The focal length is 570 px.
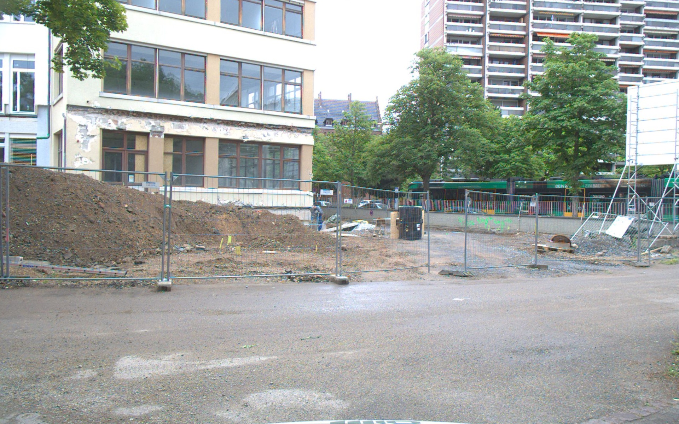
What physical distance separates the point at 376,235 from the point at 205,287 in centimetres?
1766

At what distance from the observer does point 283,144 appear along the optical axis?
33.0 m

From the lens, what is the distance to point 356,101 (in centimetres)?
5251

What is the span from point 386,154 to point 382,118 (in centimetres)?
438

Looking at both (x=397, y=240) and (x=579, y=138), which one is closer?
(x=397, y=240)

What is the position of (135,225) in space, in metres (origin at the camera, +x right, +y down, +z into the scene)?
(-5.88, 0.47, 16.03)

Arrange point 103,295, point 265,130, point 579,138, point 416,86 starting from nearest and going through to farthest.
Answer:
point 103,295
point 265,130
point 579,138
point 416,86

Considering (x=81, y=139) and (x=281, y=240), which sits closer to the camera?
(x=281, y=240)

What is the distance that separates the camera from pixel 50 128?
31.4m

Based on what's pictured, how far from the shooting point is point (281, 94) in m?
32.8

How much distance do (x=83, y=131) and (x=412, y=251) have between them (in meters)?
17.0

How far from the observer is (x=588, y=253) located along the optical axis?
772 inches

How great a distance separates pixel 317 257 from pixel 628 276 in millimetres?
8134

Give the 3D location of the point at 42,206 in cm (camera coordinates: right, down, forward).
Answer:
(-764, -6, 1443)

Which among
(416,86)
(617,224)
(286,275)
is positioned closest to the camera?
(286,275)

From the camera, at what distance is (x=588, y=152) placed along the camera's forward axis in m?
33.7

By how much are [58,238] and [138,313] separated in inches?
273

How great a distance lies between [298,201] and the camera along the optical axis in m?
33.3

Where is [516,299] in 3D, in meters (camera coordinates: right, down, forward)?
(3.02, 1.52, 10.06)

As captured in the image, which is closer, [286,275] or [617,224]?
[286,275]

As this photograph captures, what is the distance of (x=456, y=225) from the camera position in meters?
36.2

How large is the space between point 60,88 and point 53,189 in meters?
14.4

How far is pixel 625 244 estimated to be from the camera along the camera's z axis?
21.8 meters
